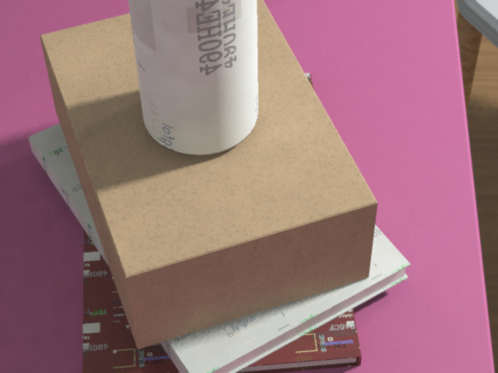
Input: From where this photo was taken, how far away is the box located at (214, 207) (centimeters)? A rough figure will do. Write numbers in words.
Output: fifty-nine centimetres
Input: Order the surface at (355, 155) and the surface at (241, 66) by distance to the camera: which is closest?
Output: the surface at (241, 66)
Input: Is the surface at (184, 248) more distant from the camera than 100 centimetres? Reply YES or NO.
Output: NO
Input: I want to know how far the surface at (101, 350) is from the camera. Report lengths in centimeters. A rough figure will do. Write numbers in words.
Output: sixty-four centimetres
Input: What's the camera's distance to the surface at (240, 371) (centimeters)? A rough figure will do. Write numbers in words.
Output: sixty-four centimetres
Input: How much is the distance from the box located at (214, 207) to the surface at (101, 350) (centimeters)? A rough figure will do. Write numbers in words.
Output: twelve centimetres
